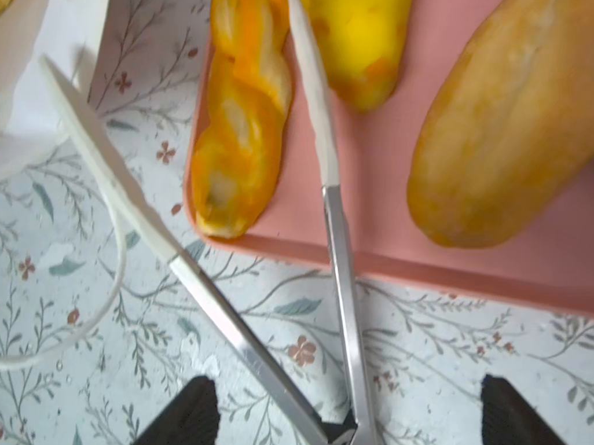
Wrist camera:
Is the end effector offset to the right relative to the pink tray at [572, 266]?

no

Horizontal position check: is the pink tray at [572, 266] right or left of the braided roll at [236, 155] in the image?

right

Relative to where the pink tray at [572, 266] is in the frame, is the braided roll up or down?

up

